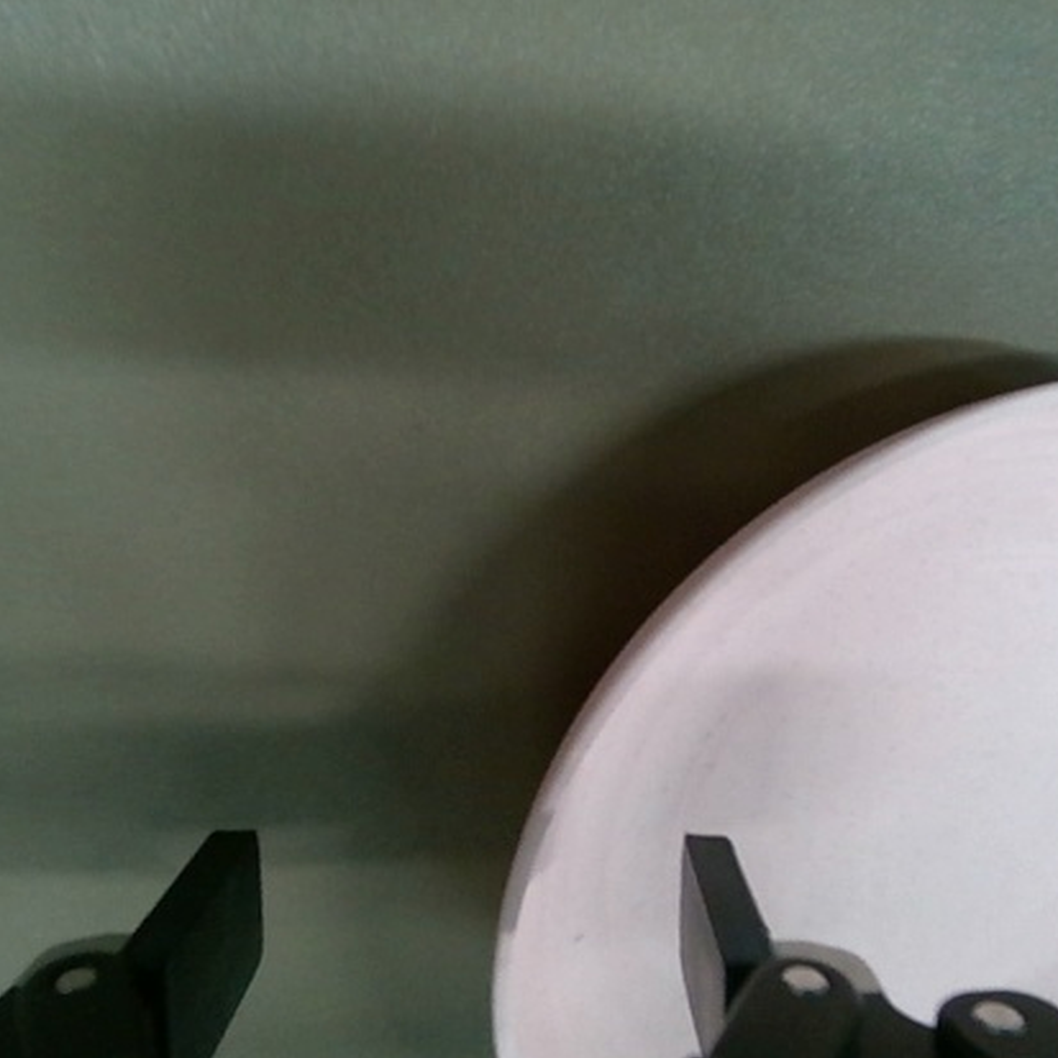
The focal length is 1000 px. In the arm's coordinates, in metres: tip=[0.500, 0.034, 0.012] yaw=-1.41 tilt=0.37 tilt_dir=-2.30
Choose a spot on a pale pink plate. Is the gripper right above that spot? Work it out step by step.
Pale pink plate: at (984, 733)
Spot straight below the gripper: (447, 834)
Offset right in the picture ≈ 0.109 m
Offset up in the picture ≈ 0.007 m
Picture right, in the arm's axes = (cos(yaw), sin(yaw)) = (cos(-1.41), sin(-1.41)) = (0.160, -0.987)
Picture up, in the arm's axes = (-sin(yaw), cos(yaw)) = (0.987, 0.160)
Move = offset right × picture right + offset up × picture up = 0.109 × (0.160, -0.987) + 0.007 × (0.987, 0.160) = (0.024, -0.106) m
Target = tip + move = (0.500, 0.034) + (0.024, -0.106) = (0.524, -0.072) m
Length of the move = √(0.024² + (-0.106)²) = 0.109 m
Lined up (within 0.02 m)? 0.109 ≥ 0.02, so no
